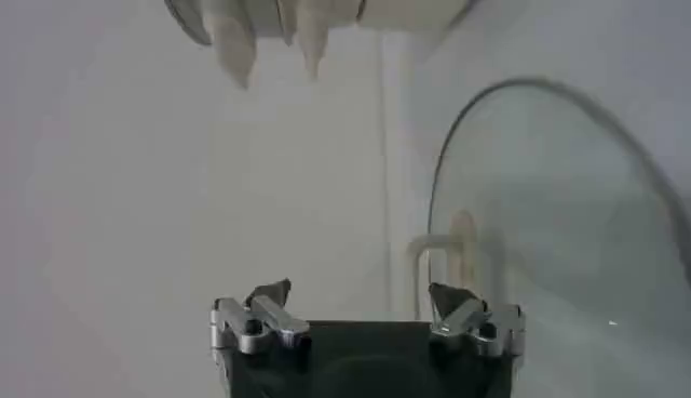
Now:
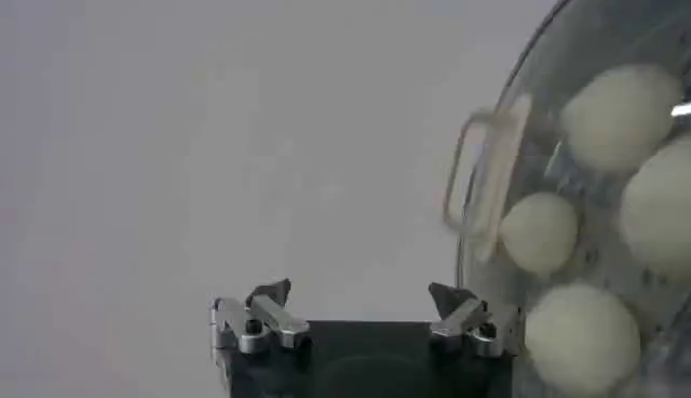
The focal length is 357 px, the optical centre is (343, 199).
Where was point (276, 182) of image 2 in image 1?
[86, 65]
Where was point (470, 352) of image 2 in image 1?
on the gripper
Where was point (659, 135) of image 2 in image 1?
out of view
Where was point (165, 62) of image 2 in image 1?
out of view
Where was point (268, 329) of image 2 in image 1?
on the gripper
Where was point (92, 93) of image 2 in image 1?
out of view
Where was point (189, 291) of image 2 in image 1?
[39, 209]
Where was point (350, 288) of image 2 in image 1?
[202, 150]
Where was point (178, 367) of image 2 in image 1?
[59, 290]
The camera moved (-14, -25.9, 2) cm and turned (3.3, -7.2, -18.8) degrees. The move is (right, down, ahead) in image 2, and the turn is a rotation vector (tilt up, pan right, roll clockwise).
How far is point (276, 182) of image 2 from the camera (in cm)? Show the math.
In image 1: (86, 65)
Lens distortion: small
Corrected for the turn = (86, 65) rotated by (-3.3, 7.2, 18.8) degrees = (200, 34)
Shift in y = 34 - 182 = -148 px
Pixels from centre = 34 - 199 = -165 px
Depth = (focal length · move down - pixels from centre · move ahead) / shift = (357 · (-25.9) - (-165) · 2) / (-148) = (-9246.3 - (-330)) / (-148) = -8916.3 / (-148) = 60.2 cm
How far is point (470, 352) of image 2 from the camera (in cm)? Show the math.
In image 1: it moves with the camera, so can't triangulate
Depth ≈ 12.4 cm
